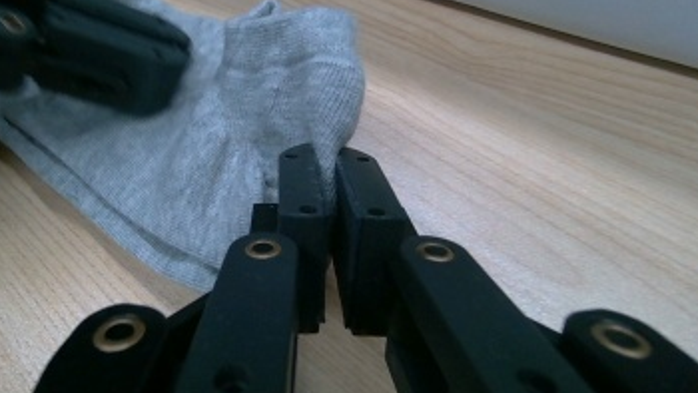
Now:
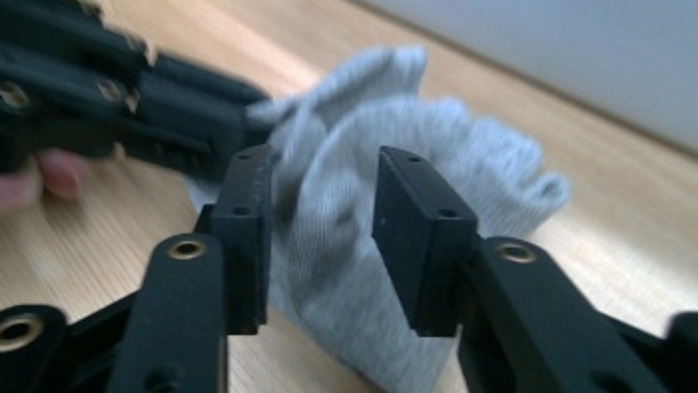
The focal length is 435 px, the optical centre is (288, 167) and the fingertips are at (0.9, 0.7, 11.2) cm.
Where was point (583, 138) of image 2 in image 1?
[395, 13]
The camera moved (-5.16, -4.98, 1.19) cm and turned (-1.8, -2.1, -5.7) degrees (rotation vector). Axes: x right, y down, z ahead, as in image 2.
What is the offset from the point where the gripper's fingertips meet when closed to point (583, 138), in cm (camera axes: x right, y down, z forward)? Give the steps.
In image 1: (395, 13)
Lens distortion: small
Without the rotation = (395, 13) rotated by (1.8, 2.1, 5.7) degrees = (429, 8)
Disparity in x = 429 − 583 = -154 px
Pixels from centre = 429 − 288 = 141 px
Depth = (focal length × move right − pixels from centre × move ahead) ÷ disparity = (435 × (-5.16) − 141 × 1.19) ÷ (-154) = (-2244.6 − 167.79) ÷ (-154) = -2412.39 ÷ (-154) = 15.7 cm
Right of the camera = (x − centre x) × depth ÷ focal length = (583 − 288) × 15.7 ÷ 435 = 10.6 cm
Down from the camera = (y − centre y) × depth ÷ focal length = (138 − 167) × 15.7 ÷ 435 = -1.0 cm
From the fingertips = (right, down, depth) − fingertips = (10.6, -1.0, 15.7) − (0.9, 0.7, 11.2) = (9.7, -1.7, 4.5) cm
Between the fingers? no
